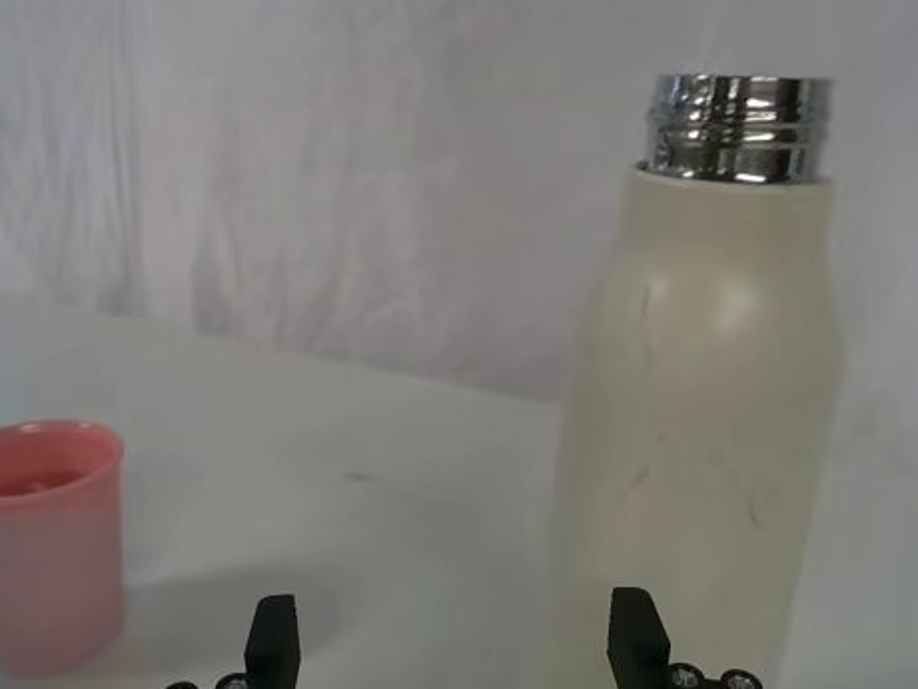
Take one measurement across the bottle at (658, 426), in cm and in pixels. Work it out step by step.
Physical size ~ 6.2 cm
Endpoints: (568, 410), (823, 456)
Apparent size = sqrt((823 - 568)**2 + (456 - 410)**2) = 259 px
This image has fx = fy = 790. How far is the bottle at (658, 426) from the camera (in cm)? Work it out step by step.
Depth = focal length * physical size / apparent size = 790 * 6.2 / 259 = 18.9 cm
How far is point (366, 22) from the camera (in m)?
0.612
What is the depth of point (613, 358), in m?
0.187
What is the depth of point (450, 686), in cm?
30.1
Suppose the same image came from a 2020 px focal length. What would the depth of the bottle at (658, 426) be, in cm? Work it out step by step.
Depth = focal length * physical size / apparent size = 2020 * 6.2 / 259 = 48.4 cm
